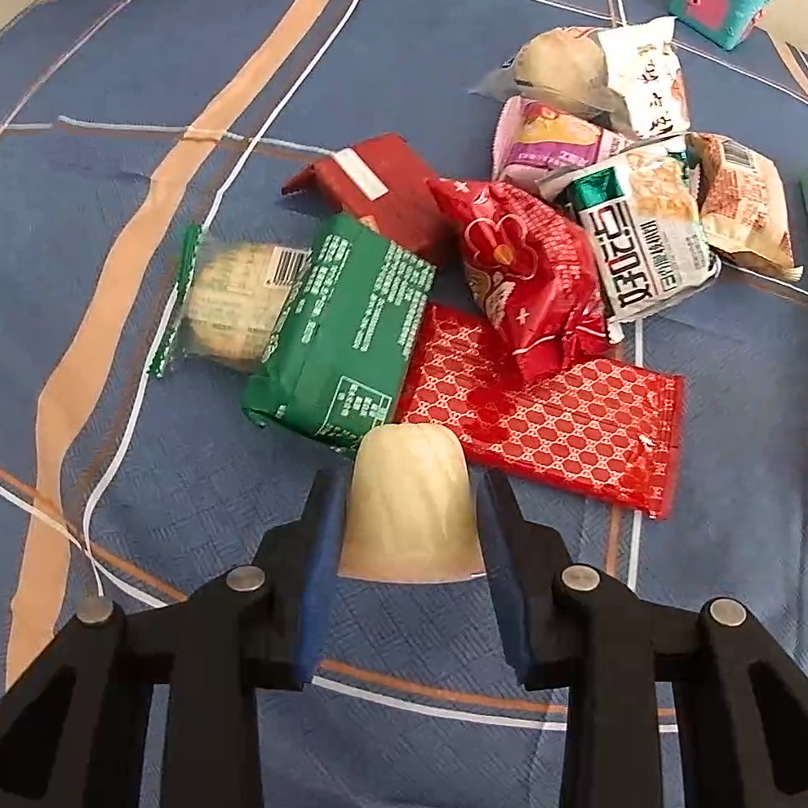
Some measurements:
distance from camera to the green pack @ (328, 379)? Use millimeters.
Somewhere near 149 mm.
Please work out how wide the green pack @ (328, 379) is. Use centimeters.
Close to 4.4 cm.
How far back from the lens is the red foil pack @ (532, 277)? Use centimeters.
The camera is 15.8 cm from the red foil pack @ (532, 277).
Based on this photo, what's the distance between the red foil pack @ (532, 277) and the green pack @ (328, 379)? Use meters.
Close to 0.073 m.
